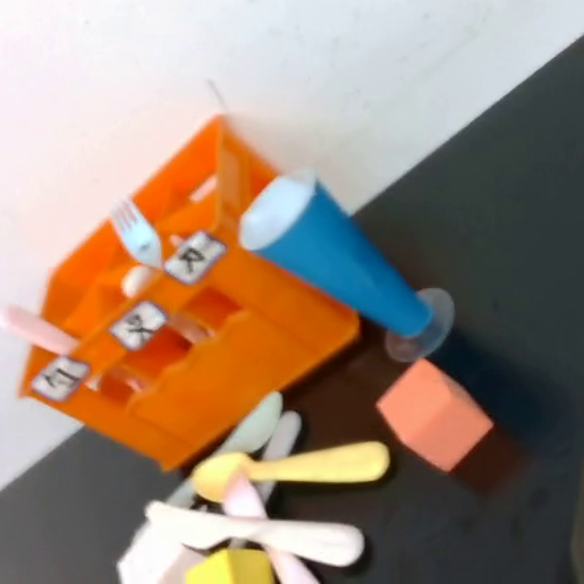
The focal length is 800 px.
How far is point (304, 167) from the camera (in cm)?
63.3
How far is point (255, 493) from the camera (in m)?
0.52
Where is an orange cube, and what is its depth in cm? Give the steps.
Pixel: (434, 414)
Edges: (396, 380), (469, 453)
Size in pixels = √((469 − 396)² + (453 − 380)²) = 103 px
Real size ≈ 5.4 cm
Distance from the camera = focal length × real size / size in pixels = 800 × 5.4 / 103 = 41.9 cm
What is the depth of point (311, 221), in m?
0.43
